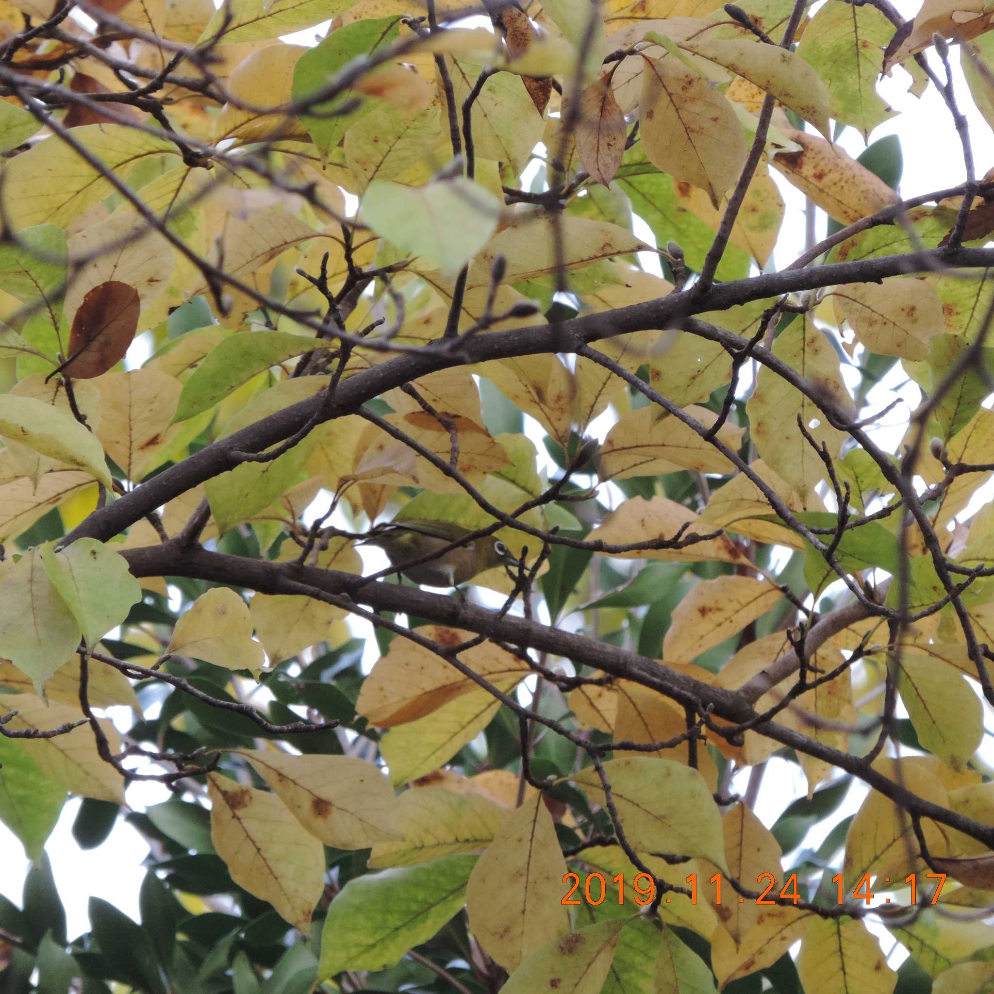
| the yellow leaf at (540, 245) / the green leaf at (390, 914) distance | 43.5 centimeters |
| distance from camera to the curled dry leaf at (601, 131) | 88.1 centimeters |
| the green leaf at (390, 914) depth (from camera) | 98.0 centimeters |
| the leaf with brown spot at (518, 886) observed depth | 94.4 centimeters |
| depth reading for the yellow leaf at (540, 245) | 85.7 centimeters |
| less depth (point (682, 820) vs point (756, 665)) | point (682, 820) |
| camera-to-small green bird distance | 105.6 centimeters |
| the small green bird at (432, 540) / the curled dry leaf at (601, 131) distance | 31.5 centimeters |
